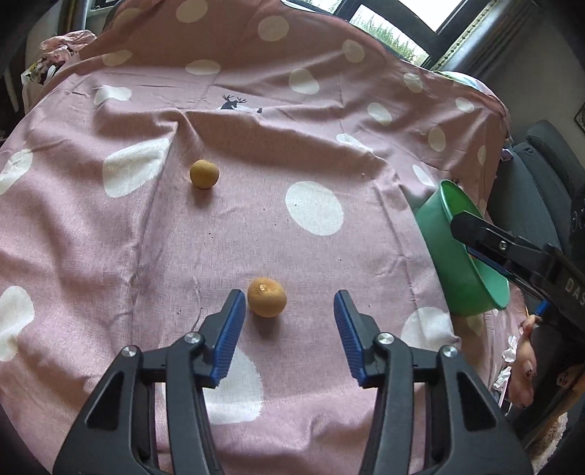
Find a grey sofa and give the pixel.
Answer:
(540, 171)

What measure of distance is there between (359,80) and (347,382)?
56.1 cm

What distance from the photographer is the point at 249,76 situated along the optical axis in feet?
1.043

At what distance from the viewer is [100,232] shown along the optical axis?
113mm

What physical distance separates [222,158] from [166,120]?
74mm

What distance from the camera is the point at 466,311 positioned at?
0.203 meters

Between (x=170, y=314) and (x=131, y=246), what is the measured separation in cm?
5.1

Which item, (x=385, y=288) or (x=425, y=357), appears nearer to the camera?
(x=425, y=357)

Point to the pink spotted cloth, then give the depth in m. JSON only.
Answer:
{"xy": [109, 238], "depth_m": 0.112}

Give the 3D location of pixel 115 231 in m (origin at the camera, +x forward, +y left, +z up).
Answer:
(0.113, 0.116, 0.005)

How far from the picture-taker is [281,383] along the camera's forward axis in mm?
132

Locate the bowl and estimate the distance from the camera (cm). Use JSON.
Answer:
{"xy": [438, 227], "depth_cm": 21.6}

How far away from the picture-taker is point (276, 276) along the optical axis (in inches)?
6.91

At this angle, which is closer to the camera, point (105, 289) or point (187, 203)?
point (105, 289)

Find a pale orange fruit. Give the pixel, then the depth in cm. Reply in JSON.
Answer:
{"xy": [266, 302], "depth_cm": 13.9}

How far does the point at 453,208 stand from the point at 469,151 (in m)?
0.352

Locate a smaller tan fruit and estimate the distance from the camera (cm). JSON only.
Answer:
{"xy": [204, 173], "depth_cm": 17.4}

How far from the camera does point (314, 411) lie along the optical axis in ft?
0.369

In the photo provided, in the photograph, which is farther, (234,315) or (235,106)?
(235,106)

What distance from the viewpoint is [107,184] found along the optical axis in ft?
0.437

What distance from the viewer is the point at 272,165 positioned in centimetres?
23.6

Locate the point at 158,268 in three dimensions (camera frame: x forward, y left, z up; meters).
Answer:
(0.134, 0.093, -0.020)
